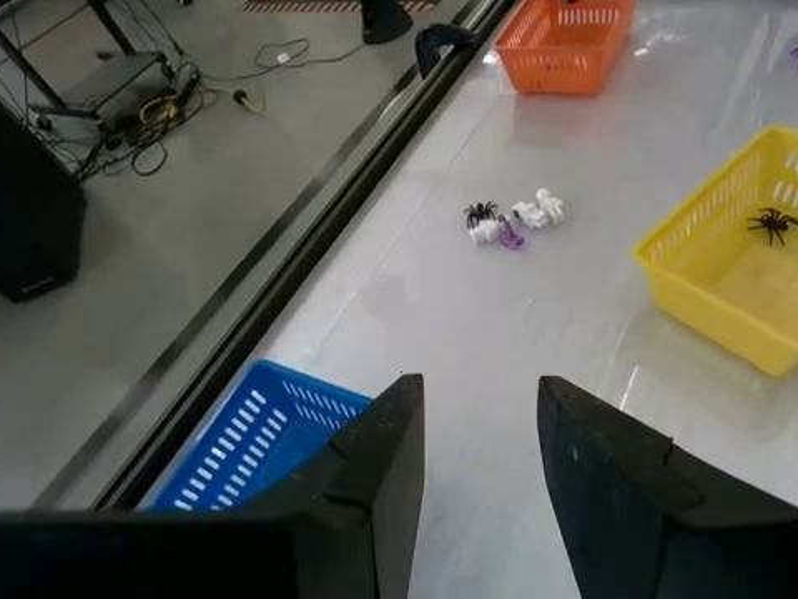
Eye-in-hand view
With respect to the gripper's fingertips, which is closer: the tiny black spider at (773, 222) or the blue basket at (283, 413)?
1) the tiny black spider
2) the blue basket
2
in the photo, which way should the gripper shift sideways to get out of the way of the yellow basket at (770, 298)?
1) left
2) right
1
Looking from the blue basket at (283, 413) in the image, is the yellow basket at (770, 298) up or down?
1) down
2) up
2
